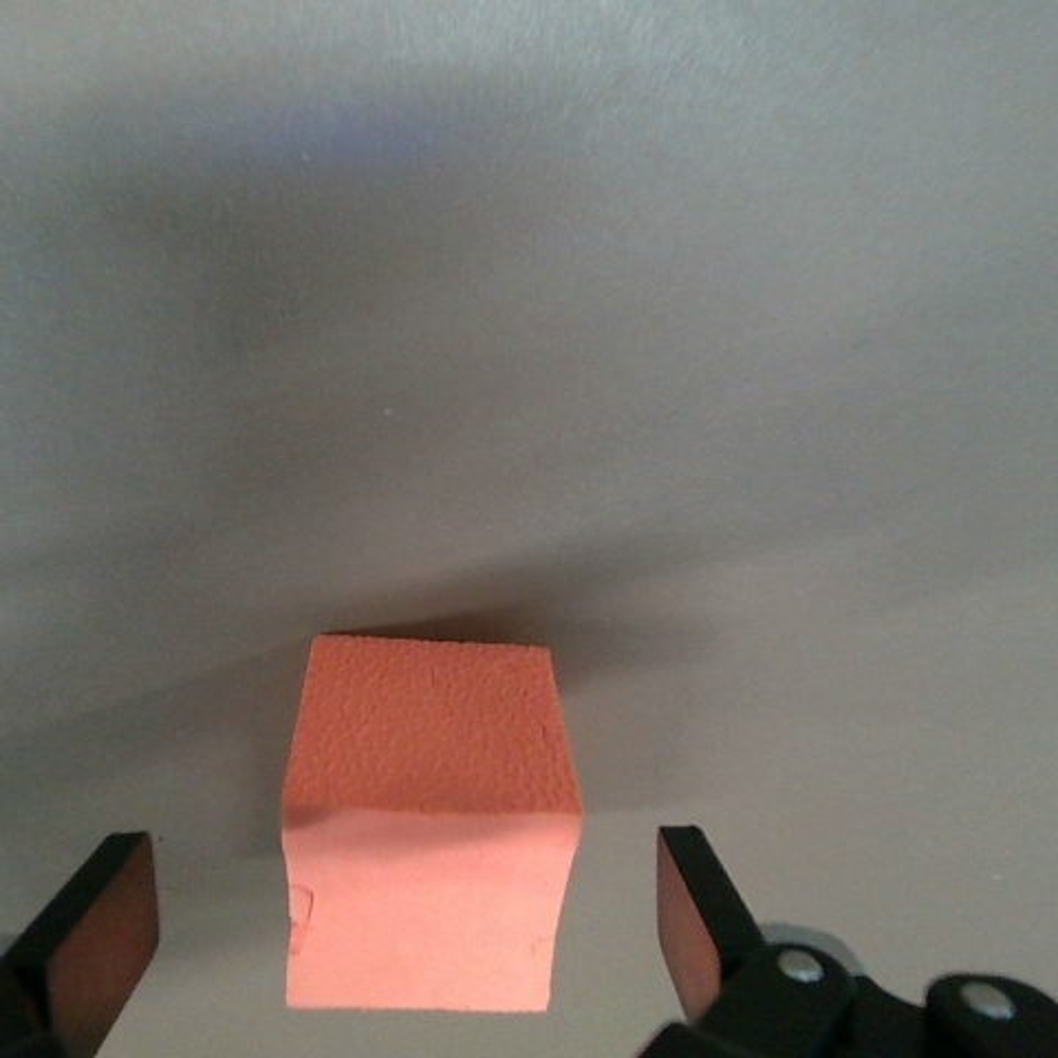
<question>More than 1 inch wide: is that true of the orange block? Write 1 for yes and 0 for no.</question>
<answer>1</answer>
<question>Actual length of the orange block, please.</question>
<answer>3.1 inches.</answer>
